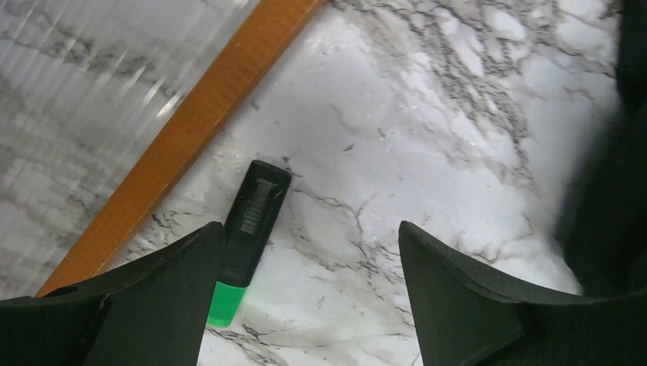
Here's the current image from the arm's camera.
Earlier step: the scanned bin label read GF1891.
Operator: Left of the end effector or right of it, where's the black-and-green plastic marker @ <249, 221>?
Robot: Left.
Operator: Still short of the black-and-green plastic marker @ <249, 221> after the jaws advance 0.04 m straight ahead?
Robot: No.
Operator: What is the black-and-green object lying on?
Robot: It is lying on a white and grey marbled surface.
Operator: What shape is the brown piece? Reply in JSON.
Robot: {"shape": "long straight strip"}
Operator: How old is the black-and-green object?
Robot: I can't tell its age from a photo.
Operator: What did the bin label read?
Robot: It read GF1891.
